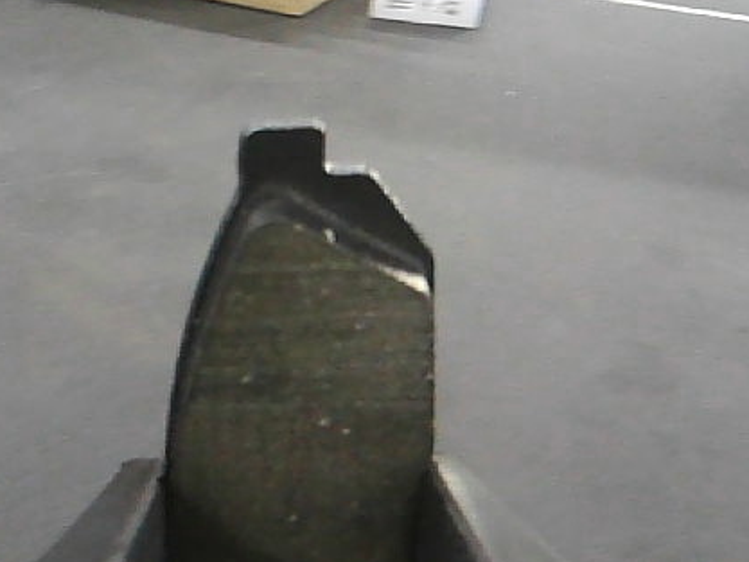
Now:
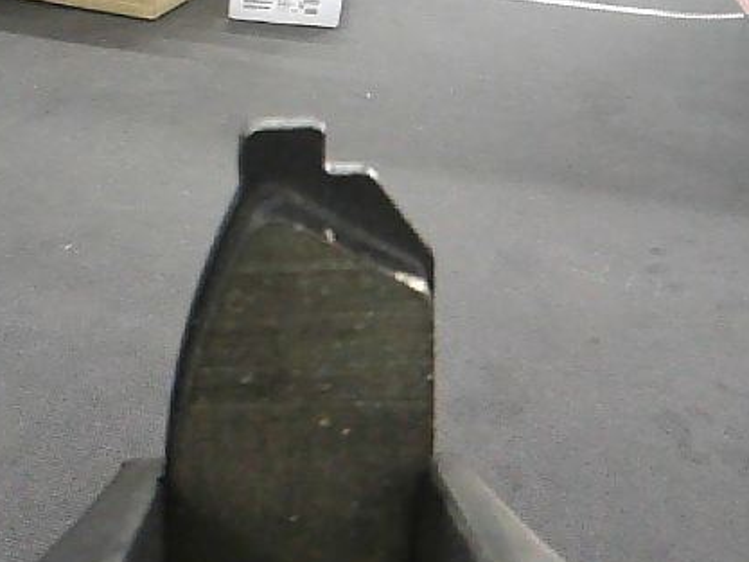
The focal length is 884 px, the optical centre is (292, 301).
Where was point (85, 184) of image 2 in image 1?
hidden
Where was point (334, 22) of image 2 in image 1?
[474, 23]
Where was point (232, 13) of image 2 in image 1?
[375, 12]
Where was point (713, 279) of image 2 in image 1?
out of view
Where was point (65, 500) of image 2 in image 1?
hidden
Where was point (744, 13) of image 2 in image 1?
out of view
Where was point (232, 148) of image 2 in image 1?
[382, 136]
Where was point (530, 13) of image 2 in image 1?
[668, 20]
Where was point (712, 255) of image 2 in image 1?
out of view
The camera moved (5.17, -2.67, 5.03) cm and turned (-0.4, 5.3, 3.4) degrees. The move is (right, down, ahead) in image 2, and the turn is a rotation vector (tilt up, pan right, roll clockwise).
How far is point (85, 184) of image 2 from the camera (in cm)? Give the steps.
In image 1: hidden, so can't triangulate
Depth by eye ≈ 72.8 cm
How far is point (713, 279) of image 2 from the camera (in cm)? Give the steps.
In image 1: out of view, so can't triangulate
Depth by eye ≈ 66.6 cm
